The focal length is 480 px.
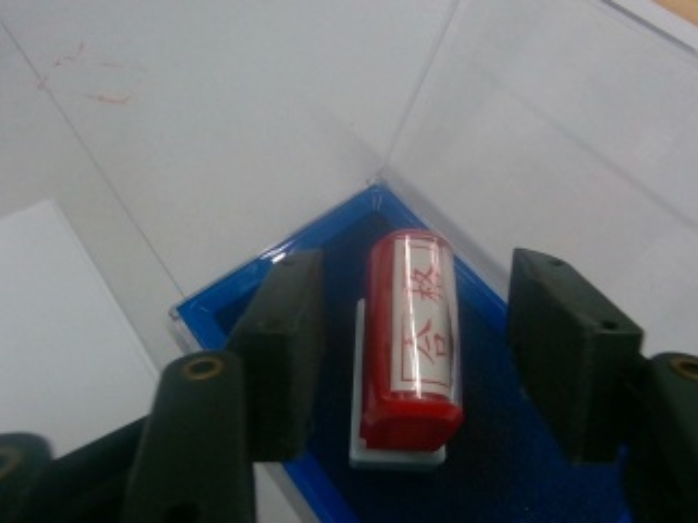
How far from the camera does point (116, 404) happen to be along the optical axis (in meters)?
0.15

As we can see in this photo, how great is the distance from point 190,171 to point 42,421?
104 millimetres

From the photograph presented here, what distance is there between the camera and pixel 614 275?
17.4 centimetres

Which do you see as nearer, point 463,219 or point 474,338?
point 474,338

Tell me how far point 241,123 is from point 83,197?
0.07 metres

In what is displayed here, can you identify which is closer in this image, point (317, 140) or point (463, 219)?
point (463, 219)

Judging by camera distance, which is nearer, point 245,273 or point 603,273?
point 245,273

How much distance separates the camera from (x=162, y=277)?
173 millimetres

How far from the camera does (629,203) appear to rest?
0.616 feet

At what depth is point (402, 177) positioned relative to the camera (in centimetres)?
19.7

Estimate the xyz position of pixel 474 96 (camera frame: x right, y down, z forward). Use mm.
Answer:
(55, -72, 203)

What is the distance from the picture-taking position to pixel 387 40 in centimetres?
24.3

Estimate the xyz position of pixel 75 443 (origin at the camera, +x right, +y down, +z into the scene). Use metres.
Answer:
(-0.081, 0.054, 0.144)

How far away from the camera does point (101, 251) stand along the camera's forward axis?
0.18 m

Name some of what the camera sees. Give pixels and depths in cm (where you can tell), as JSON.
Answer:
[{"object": "clear lid", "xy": [587, 140]}, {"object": "blue tray", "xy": [241, 299]}, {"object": "red stamp", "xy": [411, 332], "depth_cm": 8.4}]

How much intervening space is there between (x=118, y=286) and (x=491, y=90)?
0.538ft

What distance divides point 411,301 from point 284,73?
17.8 centimetres

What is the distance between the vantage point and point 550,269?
88mm
